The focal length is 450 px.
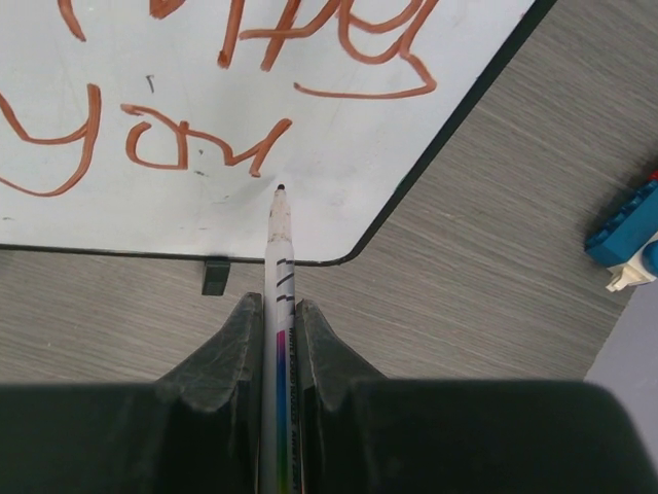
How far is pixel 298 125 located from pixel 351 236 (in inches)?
3.41

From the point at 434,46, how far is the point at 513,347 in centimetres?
27.8

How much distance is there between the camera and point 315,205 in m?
0.21

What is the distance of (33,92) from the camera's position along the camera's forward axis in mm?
133

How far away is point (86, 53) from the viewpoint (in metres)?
0.12

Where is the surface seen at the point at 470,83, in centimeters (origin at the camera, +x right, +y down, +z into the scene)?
(4.6, -5.3, 15.0)

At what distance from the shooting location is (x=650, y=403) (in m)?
0.40

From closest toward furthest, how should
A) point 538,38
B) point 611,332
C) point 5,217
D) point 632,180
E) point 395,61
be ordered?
point 395,61 → point 5,217 → point 538,38 → point 632,180 → point 611,332

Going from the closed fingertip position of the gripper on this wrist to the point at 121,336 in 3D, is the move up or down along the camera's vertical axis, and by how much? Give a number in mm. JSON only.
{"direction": "down", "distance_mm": 36}

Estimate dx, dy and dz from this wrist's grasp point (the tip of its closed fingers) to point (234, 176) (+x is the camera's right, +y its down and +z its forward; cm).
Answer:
(-2.3, -4.9, 3.4)

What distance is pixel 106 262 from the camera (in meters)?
0.25

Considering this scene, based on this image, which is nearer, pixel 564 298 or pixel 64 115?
pixel 64 115

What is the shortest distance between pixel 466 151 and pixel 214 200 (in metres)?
0.18

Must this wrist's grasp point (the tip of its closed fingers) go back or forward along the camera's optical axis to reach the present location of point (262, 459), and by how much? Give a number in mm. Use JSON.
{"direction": "back", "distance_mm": 52}

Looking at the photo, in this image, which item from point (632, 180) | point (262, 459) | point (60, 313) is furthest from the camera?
point (632, 180)

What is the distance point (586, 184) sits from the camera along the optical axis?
33.6 centimetres

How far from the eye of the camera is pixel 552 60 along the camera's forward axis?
1.004 feet

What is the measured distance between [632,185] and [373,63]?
0.30 meters

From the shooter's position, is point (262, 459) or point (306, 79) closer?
point (262, 459)

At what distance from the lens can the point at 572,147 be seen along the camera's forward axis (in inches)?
12.82

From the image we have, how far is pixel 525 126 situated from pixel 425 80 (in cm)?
19.5

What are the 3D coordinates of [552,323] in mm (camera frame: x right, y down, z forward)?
(172, 59, 357)

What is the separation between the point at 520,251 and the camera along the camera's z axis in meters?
0.33

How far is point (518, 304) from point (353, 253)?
16.3 centimetres

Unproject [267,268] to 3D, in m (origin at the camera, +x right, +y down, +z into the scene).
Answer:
(-0.020, 0.007, 0.146)

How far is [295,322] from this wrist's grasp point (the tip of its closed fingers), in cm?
3.2
